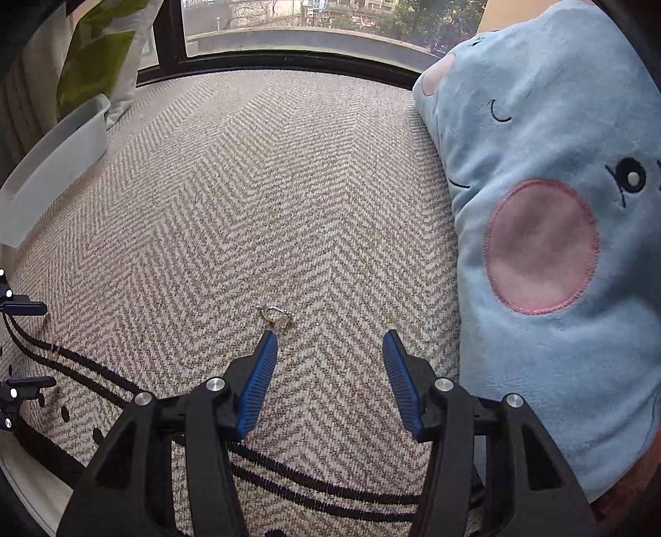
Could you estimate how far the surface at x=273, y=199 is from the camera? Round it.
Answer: The depth is 20 cm.
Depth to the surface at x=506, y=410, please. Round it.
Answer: About 6 cm from the camera.
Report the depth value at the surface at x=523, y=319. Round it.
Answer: 9 cm from the camera.
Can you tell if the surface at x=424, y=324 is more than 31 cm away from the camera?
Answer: nope
